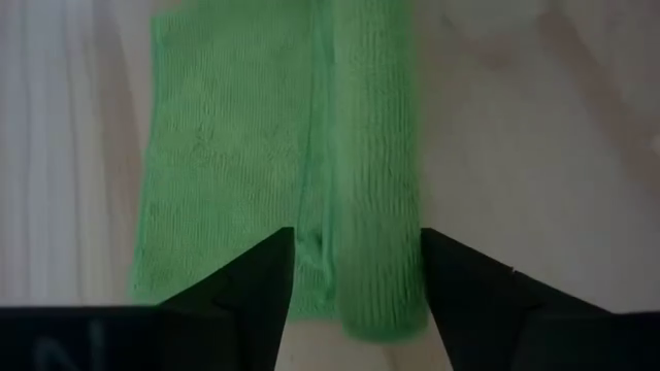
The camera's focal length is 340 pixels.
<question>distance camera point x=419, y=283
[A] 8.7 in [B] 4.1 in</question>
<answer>[B]</answer>
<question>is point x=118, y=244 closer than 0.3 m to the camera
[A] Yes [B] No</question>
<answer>[A]</answer>
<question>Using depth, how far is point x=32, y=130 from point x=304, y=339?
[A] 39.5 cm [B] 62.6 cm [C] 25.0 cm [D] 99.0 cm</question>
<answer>[C]</answer>
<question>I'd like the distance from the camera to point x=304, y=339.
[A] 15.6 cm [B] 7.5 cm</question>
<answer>[A]</answer>
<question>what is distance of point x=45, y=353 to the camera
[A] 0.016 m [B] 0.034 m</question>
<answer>[B]</answer>
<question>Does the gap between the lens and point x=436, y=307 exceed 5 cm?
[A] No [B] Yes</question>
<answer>[B]</answer>
